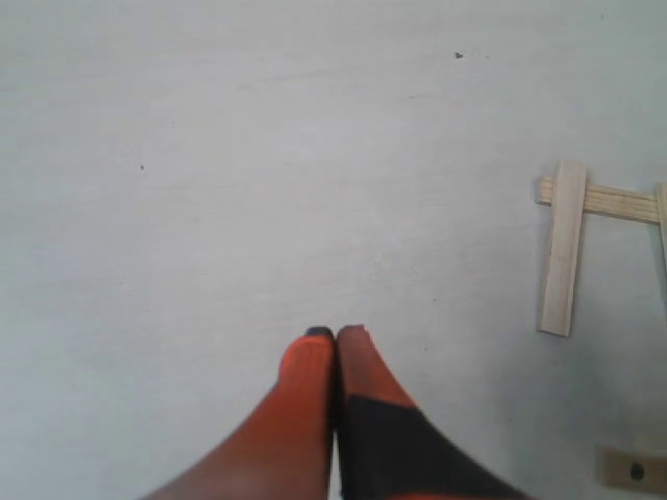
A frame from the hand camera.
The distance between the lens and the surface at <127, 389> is 10 in.
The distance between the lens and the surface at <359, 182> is 12 in.
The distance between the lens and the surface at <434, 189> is 13 in.
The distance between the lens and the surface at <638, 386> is 12 in.
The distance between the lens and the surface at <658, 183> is 14 in.
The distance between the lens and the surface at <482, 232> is 13 in.
